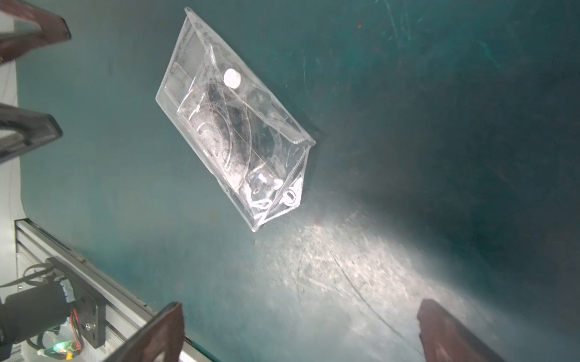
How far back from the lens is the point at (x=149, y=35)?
The camera is separated from the point at (x=149, y=35) by 261 mm.
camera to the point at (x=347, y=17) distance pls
The point at (x=347, y=17) sits 149 mm from the camera.
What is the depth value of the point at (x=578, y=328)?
In camera coordinates, the point at (x=578, y=328) has a depth of 102 mm.
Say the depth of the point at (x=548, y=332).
The depth at the point at (x=548, y=332) is 107 mm.
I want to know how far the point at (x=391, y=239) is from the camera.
From the lens, the point at (x=391, y=239) is about 142 mm away.
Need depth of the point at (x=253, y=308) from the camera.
The point at (x=253, y=308) is at a depth of 202 mm.
